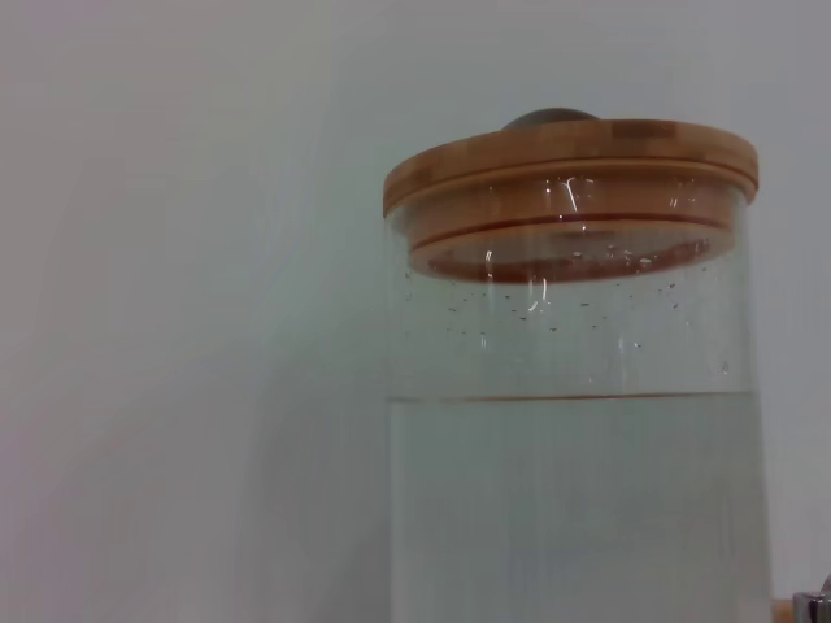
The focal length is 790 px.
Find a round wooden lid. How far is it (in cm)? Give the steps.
Pixel: (540, 143)
Endpoints: (400, 164), (754, 151)
Size in pixels = √((754 - 400)² + (164 - 151)²) = 354 px
Physical size ≈ 12.7 cm
Distance = focal length · physical size / size in pixels = 790 · 12.7 / 354 = 28.3 cm
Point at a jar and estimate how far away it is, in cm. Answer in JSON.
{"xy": [575, 409], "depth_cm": 27.9}
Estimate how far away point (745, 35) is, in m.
0.537
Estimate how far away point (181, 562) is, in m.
0.413
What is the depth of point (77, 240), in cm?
42.6
